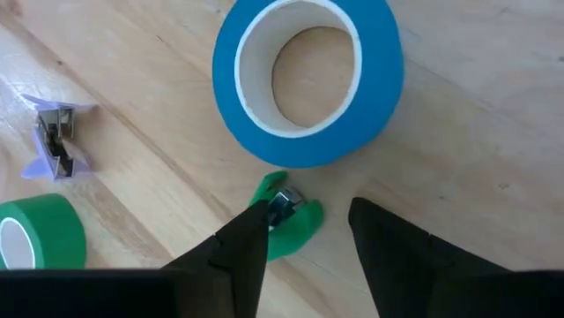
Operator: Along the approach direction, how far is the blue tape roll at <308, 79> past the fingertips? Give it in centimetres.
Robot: Roughly 1.3 centimetres ahead of the tips.
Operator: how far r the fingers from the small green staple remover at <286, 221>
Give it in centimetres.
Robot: The fingertips are 1.0 centimetres from the small green staple remover at <286, 221>.
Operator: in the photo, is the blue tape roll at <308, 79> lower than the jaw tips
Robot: Nope.
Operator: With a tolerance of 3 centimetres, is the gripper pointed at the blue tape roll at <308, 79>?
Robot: Nope.
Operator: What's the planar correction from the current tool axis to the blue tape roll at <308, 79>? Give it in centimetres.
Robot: In the end effector's frame, pointing the fingers straight at the blue tape roll at <308, 79> calls for a shift of 0.1 centimetres left and 4.7 centimetres up.
